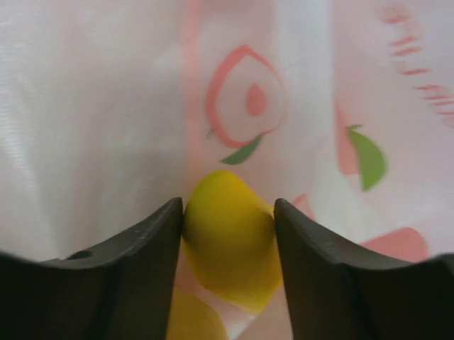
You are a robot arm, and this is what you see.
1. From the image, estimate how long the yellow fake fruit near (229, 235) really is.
71 millimeters
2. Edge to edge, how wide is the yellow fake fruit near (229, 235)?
46 millimeters
